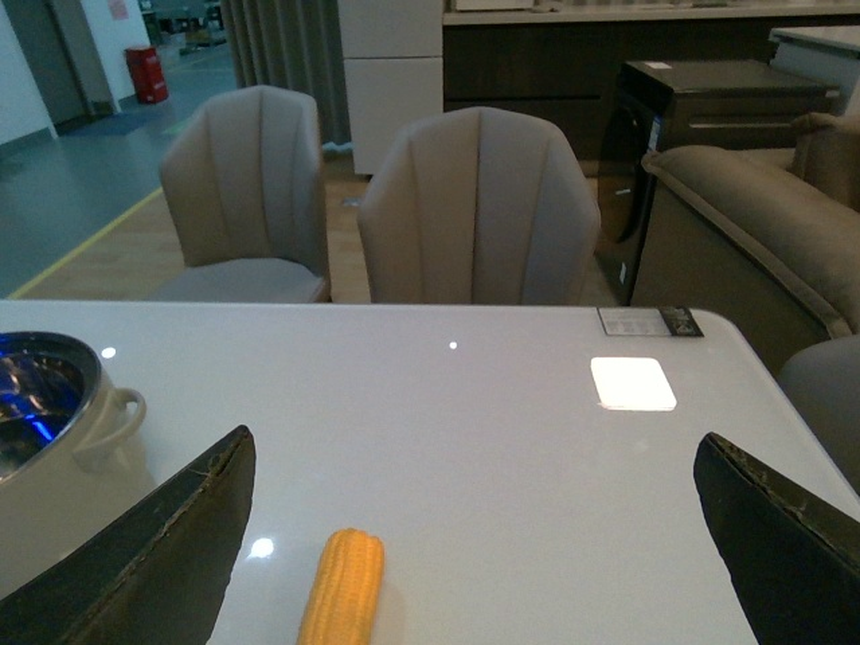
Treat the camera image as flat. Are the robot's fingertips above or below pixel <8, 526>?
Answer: In the camera image, the robot's fingertips are above pixel <8, 526>.
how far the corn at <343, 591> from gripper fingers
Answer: Close to 0.334 metres.
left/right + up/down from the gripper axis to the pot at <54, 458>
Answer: It's 0.280 metres left and 0.203 metres down.
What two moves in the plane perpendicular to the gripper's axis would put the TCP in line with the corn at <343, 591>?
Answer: Move 0.071 metres left and 0.285 metres down.
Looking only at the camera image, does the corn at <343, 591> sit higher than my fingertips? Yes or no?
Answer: No.
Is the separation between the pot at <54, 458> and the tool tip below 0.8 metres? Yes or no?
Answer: Yes
